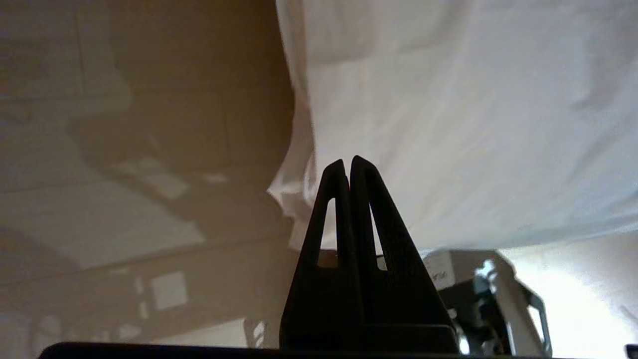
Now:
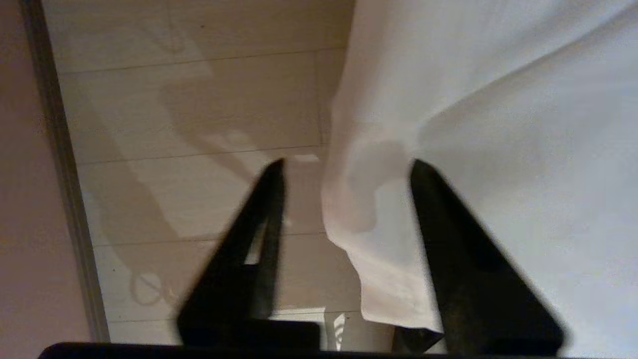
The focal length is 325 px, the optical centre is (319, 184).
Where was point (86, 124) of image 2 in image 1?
out of view
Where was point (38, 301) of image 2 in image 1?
out of view
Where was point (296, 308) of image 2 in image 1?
[213, 326]
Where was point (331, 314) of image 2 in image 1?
[251, 325]
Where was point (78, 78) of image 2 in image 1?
out of view
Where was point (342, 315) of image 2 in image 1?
[260, 323]
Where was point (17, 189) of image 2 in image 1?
out of view
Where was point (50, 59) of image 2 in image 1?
out of view
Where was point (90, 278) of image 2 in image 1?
out of view
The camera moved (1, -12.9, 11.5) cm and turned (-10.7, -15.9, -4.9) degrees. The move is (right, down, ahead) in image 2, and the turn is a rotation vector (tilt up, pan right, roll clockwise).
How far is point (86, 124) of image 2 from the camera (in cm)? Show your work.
Same point in image 1: out of view, so can't triangulate
Estimated depth ≈ 72.4 cm
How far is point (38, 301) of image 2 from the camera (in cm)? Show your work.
Same point in image 1: out of view, so can't triangulate
Estimated depth ≈ 62.5 cm
